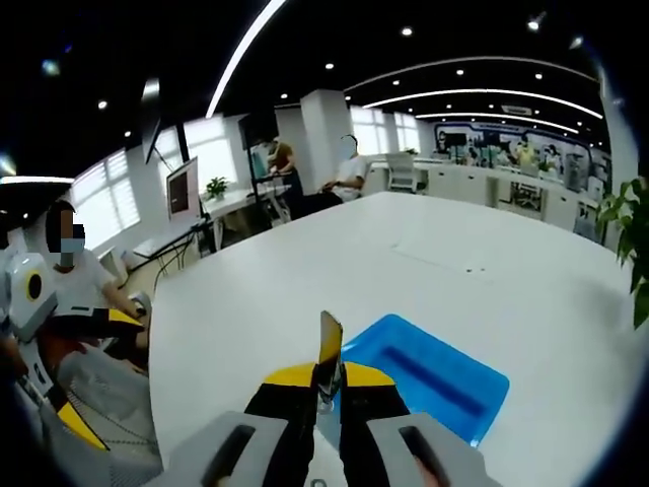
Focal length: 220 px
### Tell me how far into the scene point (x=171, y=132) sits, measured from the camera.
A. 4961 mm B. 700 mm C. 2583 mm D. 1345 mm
C.

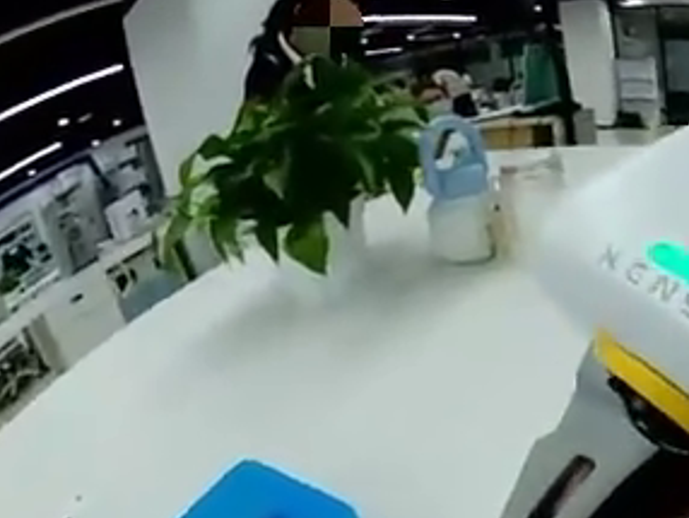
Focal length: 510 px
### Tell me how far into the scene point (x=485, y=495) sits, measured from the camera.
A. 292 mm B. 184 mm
A.

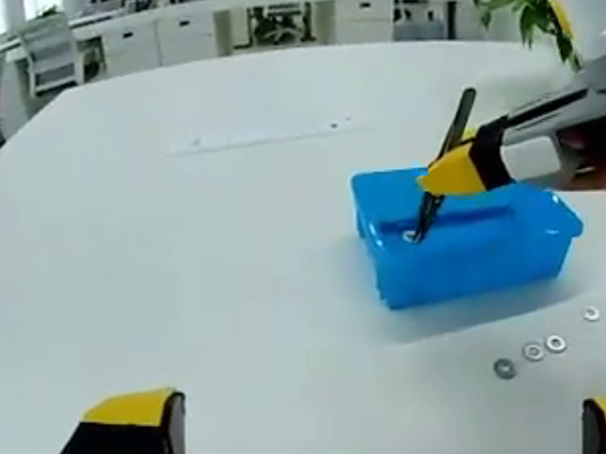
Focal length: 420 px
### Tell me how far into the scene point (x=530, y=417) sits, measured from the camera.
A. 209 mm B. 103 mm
A.

